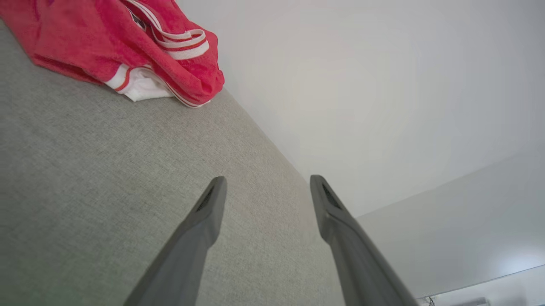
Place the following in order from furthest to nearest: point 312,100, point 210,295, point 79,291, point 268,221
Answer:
point 312,100, point 268,221, point 210,295, point 79,291

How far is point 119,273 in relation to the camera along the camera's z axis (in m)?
0.136

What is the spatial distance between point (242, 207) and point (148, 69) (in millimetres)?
182

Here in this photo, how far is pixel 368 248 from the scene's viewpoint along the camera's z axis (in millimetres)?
62

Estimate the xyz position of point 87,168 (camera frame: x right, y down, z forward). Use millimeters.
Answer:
(-135, 16, 149)

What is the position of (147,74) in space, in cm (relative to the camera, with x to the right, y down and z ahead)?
(-12.9, -7.6, 21.6)

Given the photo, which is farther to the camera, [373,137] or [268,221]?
[373,137]

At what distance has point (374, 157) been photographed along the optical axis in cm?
61.5

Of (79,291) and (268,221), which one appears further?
(268,221)

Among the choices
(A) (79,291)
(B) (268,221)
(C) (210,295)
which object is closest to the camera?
(A) (79,291)

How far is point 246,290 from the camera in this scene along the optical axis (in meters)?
0.201

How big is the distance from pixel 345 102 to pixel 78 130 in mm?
504

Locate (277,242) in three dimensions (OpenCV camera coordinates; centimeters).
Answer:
(0.8, 12.4, 27.0)

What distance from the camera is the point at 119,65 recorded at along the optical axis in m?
0.184

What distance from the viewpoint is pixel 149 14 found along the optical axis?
7.89 inches

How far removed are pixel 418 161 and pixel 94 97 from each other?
74.3 cm

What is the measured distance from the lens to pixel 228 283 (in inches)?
7.47

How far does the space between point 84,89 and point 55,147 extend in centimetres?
6.3

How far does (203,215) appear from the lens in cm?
8.0

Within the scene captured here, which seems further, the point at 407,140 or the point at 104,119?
the point at 407,140

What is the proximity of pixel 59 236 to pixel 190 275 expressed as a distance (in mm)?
122

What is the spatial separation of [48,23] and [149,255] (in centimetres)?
19.7

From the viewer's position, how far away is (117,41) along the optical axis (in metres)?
0.178
